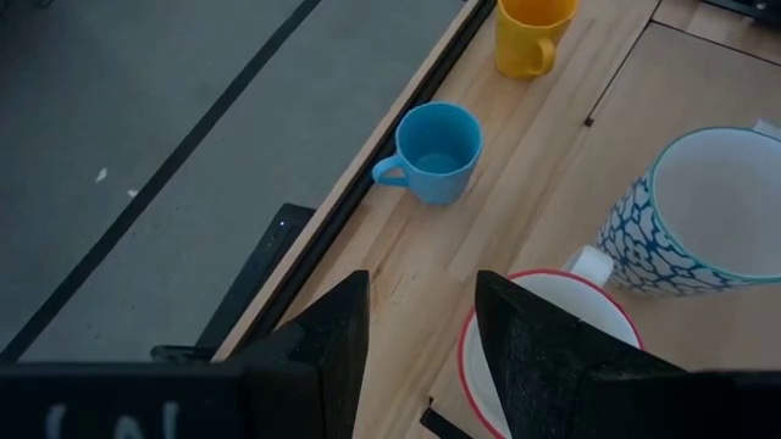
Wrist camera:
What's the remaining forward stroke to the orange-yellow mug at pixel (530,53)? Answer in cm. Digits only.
41
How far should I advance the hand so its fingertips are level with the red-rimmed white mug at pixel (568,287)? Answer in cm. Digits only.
7
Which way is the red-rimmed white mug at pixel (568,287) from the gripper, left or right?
right
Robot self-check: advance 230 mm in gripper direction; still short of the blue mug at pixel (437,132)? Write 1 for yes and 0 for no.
1
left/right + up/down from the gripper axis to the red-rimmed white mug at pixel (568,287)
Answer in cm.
right: 7, down: 4
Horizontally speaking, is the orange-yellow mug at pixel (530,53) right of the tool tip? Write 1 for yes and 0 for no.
1
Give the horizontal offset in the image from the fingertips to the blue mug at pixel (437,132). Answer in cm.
right: 4
